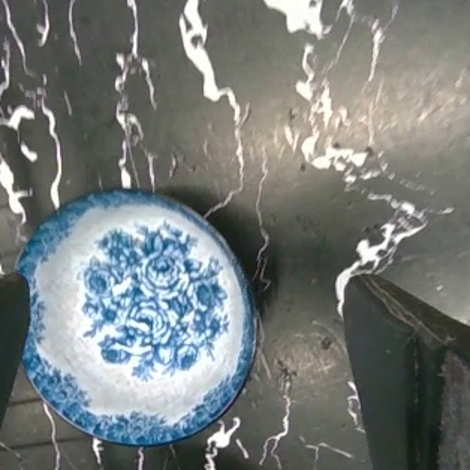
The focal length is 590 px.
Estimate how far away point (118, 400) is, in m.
0.288
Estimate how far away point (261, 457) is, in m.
0.313
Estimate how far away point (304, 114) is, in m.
0.291
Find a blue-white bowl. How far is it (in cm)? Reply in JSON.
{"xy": [142, 336], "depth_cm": 30.8}
